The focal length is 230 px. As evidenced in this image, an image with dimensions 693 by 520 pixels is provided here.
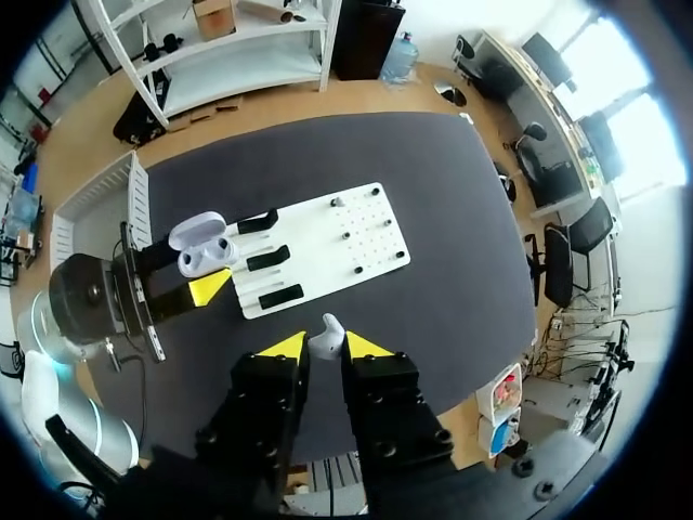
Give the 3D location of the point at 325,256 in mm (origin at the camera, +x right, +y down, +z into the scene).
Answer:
(-12, 5, 371)

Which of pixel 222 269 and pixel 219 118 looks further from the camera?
pixel 219 118

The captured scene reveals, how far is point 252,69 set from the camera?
43.61 inches

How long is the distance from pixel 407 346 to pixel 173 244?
38.2cm

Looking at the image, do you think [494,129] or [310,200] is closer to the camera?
[310,200]

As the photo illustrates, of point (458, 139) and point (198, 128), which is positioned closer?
point (458, 139)

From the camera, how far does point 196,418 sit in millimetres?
293

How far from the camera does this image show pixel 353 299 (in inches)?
14.61

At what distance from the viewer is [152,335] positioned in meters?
0.145

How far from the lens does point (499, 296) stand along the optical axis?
1.369 feet

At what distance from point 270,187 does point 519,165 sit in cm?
231.6

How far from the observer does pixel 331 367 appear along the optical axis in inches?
13.72

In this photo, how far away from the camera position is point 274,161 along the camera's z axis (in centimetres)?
39.2

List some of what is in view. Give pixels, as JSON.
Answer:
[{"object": "white earbud", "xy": [328, 332]}]

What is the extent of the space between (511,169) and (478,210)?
1762 millimetres

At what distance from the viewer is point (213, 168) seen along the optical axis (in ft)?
1.231

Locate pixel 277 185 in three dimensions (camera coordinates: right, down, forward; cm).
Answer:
(-9.7, -11.9, 38.6)

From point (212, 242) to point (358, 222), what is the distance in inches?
10.65
